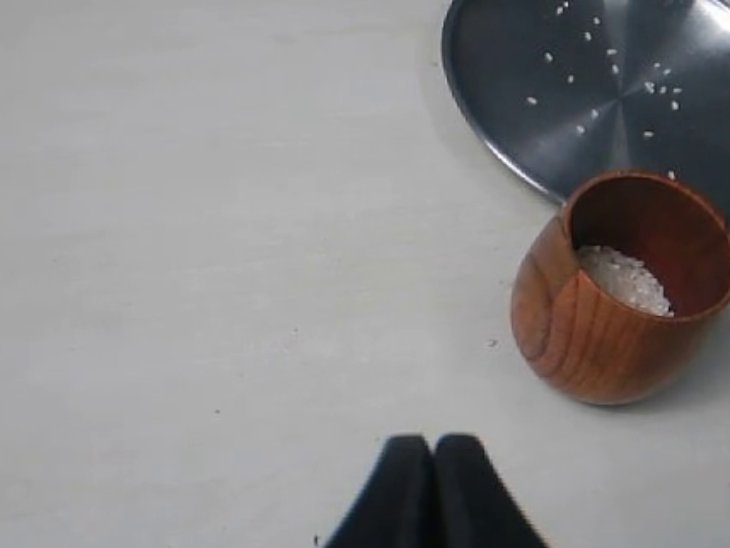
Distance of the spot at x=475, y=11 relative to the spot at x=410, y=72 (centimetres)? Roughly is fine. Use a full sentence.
The estimated distance from the spot at x=475, y=11 to the spot at x=410, y=72 is 5 centimeters.
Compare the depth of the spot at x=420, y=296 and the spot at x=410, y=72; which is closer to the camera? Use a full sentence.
In this photo, of the spot at x=420, y=296 and the spot at x=410, y=72, the one closer to the camera is the spot at x=420, y=296.
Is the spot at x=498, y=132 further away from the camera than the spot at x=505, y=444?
Yep
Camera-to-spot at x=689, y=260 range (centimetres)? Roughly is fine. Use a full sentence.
The distance from the camera to the spot at x=689, y=260 is 33 centimeters.
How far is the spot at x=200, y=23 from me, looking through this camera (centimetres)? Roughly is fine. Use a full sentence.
The camera sees the spot at x=200, y=23 at a depth of 43 centimeters.
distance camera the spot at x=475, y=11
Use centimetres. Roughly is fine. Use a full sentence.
The spot at x=475, y=11 appears at a camera distance of 45 centimeters.
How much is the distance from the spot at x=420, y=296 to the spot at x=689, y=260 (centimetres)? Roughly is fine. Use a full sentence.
distance from the spot at x=420, y=296 to the spot at x=689, y=260 is roughly 11 centimeters
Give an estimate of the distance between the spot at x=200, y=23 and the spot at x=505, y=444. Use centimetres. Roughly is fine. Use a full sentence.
The spot at x=505, y=444 lies at a distance from the spot at x=200, y=23 of about 26 centimeters.
